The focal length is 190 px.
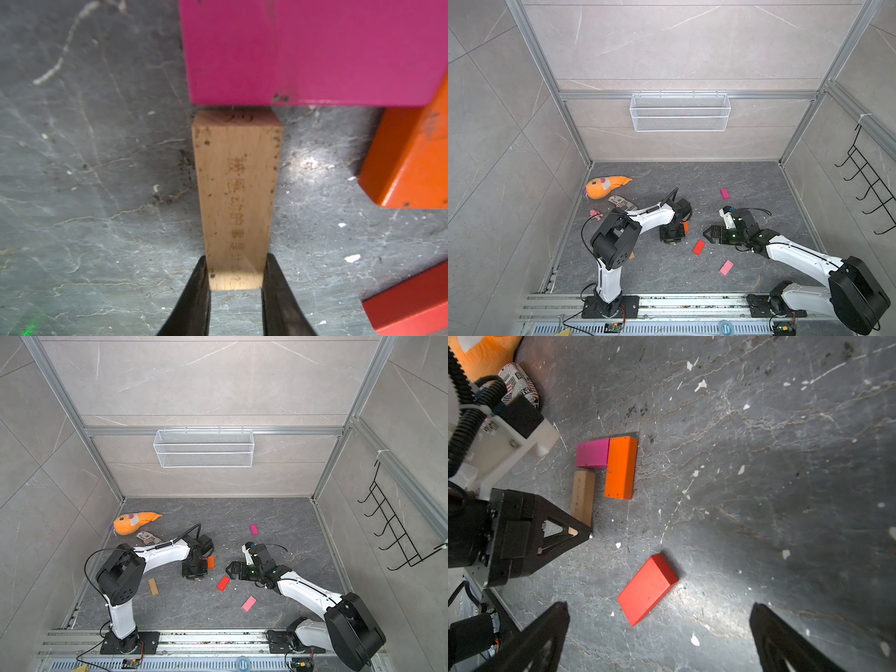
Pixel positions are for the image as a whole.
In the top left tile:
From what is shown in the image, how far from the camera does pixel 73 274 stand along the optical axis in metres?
0.12

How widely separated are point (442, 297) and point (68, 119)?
0.19m

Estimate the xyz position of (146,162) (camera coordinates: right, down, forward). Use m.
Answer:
(-0.029, -0.002, 0.075)

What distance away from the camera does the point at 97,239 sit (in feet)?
0.33

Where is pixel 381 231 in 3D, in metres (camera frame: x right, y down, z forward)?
(0.076, 0.029, 0.088)

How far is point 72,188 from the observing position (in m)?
0.08

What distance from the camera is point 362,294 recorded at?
118 millimetres

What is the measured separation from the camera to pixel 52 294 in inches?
5.07

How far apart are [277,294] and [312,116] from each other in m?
0.06

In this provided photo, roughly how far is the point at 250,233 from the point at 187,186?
30mm

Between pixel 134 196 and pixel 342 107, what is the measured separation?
0.281 feet

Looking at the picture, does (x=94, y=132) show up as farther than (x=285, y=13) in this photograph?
Yes

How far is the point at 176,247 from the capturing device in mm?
100

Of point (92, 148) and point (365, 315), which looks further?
point (365, 315)

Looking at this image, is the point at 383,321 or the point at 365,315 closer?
the point at 383,321

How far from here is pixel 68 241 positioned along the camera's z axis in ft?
0.33

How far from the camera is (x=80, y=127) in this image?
68 millimetres
